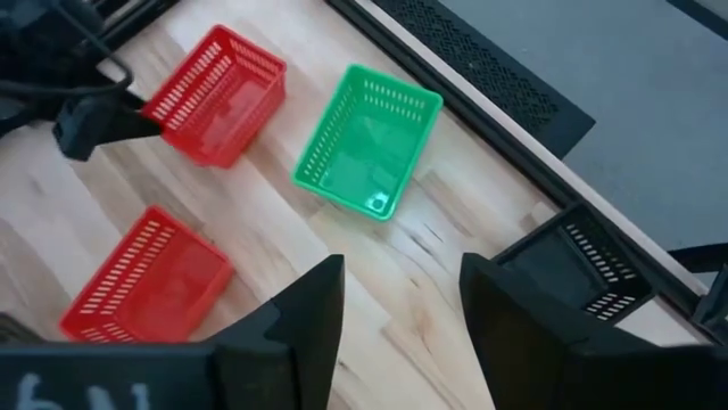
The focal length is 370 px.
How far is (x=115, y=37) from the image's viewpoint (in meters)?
0.532

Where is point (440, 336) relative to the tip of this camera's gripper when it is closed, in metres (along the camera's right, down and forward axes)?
(0.072, 0.126, 0.300)

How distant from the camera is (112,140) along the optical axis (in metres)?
0.352

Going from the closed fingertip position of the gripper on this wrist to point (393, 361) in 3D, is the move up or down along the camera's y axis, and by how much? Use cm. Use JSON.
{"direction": "down", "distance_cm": 15.2}

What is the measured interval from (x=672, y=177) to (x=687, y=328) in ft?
3.942

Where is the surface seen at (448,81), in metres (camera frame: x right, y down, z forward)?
(0.108, -0.164, 0.484)

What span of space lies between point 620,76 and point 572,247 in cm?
138.3

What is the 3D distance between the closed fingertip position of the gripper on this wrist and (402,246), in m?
0.334

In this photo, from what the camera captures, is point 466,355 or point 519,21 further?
point 519,21

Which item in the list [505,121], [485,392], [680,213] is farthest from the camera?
[680,213]

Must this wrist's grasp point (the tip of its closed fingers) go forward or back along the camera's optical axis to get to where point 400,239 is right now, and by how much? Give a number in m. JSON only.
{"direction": "forward", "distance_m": 0.333}

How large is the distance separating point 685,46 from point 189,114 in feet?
6.083

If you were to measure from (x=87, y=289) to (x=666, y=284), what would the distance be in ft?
2.046

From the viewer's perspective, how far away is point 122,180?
0.492 metres

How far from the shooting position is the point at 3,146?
522mm

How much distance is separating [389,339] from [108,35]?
57.3 centimetres

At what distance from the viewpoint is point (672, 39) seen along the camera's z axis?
1462 millimetres

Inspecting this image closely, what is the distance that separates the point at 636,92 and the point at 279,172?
153.0 centimetres

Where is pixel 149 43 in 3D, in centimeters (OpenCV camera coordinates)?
(-32.9, -24.7, 55.5)

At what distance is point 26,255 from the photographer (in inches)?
18.60

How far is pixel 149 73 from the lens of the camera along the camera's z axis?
0.539m

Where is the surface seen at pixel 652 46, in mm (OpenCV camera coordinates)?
(1143, -641, 1461)

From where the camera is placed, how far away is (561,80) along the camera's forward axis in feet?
4.745

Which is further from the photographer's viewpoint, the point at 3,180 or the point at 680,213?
the point at 680,213

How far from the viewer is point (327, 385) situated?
0.276ft

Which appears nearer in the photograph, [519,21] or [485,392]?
[485,392]

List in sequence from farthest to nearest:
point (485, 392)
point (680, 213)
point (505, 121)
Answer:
1. point (680, 213)
2. point (505, 121)
3. point (485, 392)
